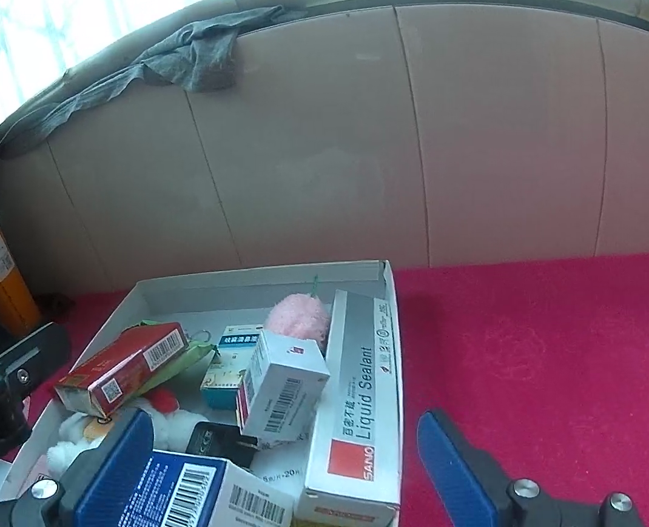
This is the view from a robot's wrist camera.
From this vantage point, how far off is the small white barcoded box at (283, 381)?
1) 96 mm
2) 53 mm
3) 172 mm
3)
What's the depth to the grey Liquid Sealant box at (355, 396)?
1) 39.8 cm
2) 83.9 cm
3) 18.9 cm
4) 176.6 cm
3)
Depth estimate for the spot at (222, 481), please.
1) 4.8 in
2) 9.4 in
1)
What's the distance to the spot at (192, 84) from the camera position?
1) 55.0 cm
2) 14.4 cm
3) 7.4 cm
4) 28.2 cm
4)
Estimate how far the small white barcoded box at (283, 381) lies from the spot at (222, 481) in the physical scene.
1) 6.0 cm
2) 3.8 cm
1)
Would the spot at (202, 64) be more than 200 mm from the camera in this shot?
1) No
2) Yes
2)
